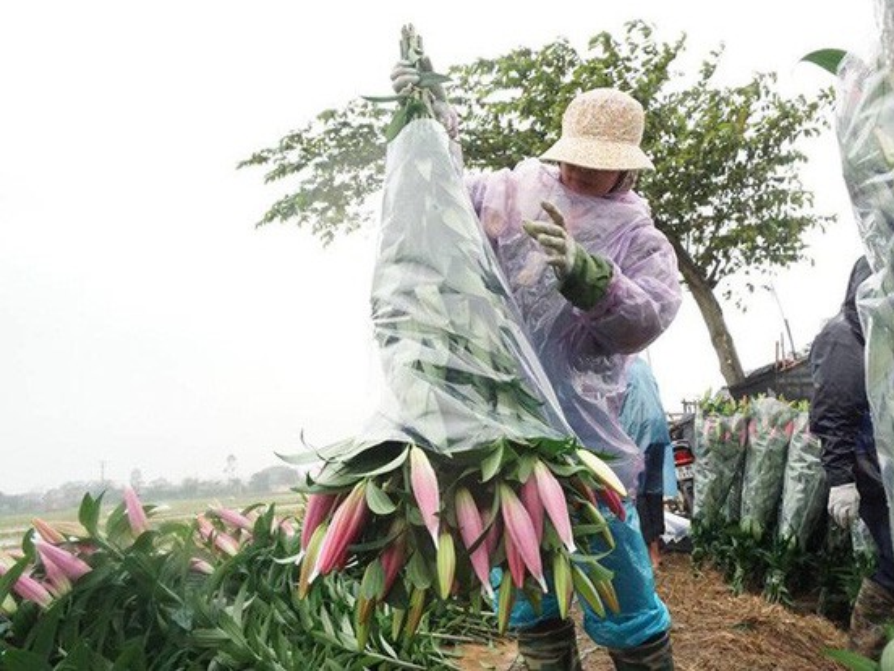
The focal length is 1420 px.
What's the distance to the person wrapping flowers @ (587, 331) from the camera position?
Close to 321.5 centimetres.
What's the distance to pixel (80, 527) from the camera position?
Close to 308.9 centimetres.
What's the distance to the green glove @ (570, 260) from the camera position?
Close to 293.4 centimetres.
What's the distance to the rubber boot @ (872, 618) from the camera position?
Close to 409.6 centimetres.
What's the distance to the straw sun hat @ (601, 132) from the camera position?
Close to 327.7 centimetres.
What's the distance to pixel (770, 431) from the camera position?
Close to 614.0 centimetres.
